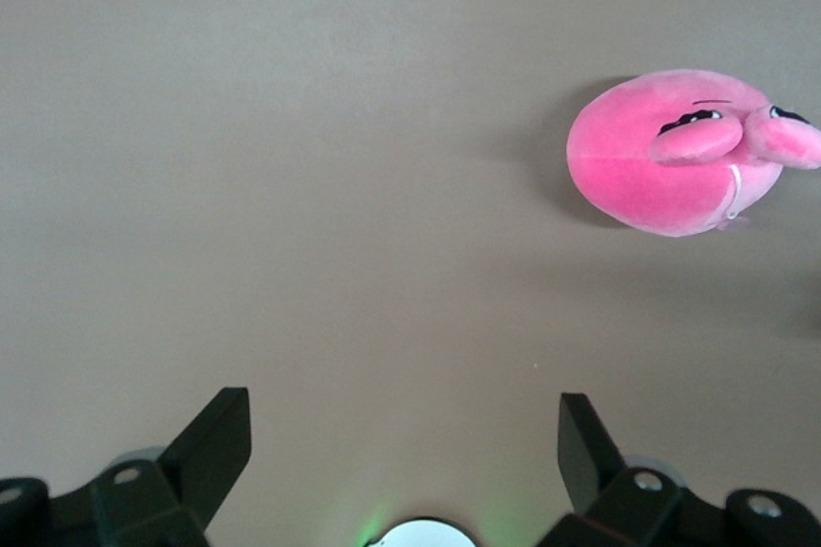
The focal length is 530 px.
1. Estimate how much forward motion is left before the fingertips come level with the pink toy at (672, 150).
22.6cm or so.
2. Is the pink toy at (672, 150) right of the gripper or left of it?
From what I can see, right.
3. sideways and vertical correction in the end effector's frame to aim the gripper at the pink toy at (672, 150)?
Move 18.1cm right and 9.9cm up.
